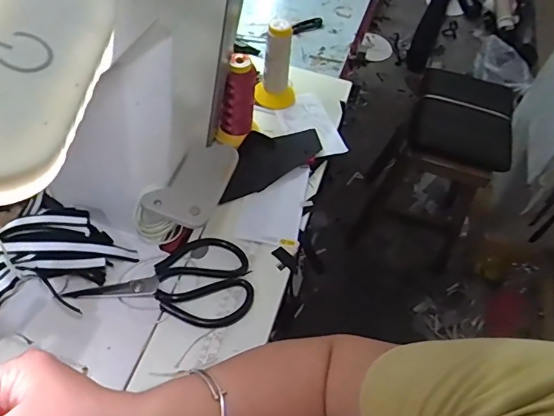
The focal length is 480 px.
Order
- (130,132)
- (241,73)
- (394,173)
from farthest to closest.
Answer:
(394,173) > (241,73) > (130,132)

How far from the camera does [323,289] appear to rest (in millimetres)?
1323

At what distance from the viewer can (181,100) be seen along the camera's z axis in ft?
1.714

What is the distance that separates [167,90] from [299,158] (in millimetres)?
269

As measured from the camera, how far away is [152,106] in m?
0.401

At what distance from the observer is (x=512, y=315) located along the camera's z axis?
50.92 inches

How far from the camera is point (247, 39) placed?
0.800 m

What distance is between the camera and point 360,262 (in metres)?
1.404

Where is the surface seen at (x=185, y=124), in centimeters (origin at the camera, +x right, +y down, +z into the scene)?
(-10.3, -9.5, 54.4)

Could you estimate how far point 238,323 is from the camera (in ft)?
1.681

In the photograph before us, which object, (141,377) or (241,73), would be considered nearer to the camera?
(141,377)

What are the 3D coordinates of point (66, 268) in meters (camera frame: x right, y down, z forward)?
(-0.206, 0.060, 0.469)

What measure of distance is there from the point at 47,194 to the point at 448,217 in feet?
4.079

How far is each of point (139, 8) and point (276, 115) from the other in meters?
0.429

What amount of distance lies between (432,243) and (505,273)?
20.9 centimetres

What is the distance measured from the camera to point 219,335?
1.650ft

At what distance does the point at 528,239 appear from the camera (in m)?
1.246

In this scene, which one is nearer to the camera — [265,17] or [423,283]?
[265,17]

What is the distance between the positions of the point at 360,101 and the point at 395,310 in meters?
0.817

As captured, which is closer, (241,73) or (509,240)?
(241,73)

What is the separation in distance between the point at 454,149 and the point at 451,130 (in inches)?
3.31

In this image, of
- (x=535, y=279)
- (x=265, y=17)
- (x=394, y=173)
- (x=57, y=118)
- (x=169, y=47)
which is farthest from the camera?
(x=394, y=173)

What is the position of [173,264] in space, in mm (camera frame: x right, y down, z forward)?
(-118, 64, 544)
